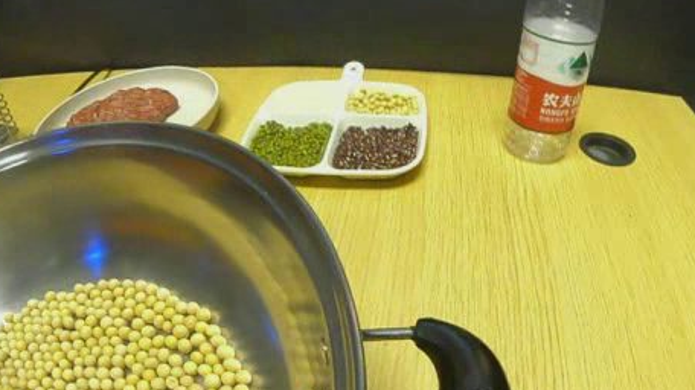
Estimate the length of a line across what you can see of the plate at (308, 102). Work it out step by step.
True size ≈ 16.6 cm
Opposite edges: (250, 121), (427, 121)
Size in pixels = 427 - 250 = 177 px
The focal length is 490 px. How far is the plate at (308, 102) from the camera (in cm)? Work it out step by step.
Distance from the camera = focal length * true size / size in pixels = 490 * 16.6 / 177 = 46.0 cm
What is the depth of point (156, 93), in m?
0.468
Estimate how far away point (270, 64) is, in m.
0.564
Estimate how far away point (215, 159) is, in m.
0.186
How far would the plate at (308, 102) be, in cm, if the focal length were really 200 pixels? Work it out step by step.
Distance from the camera = focal length * true size / size in pixels = 200 * 16.6 / 177 = 18.8 cm
